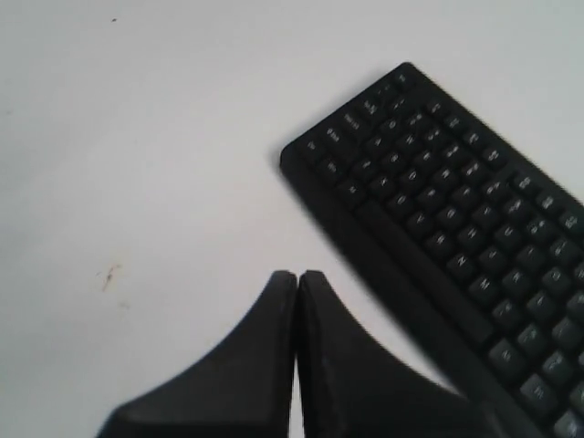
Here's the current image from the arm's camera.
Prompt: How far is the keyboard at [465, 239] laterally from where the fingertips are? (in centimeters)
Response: right by 11.6 cm

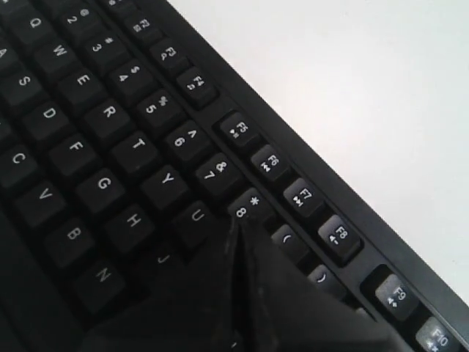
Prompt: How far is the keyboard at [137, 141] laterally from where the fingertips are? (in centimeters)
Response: left by 3.9 cm

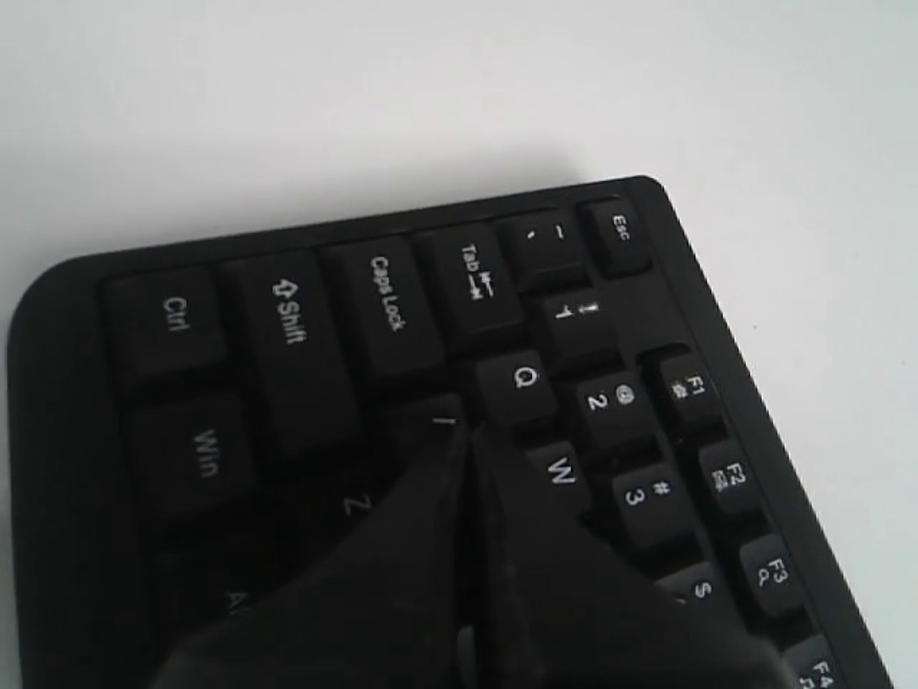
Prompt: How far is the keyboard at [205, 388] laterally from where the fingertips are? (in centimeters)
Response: left by 4.4 cm

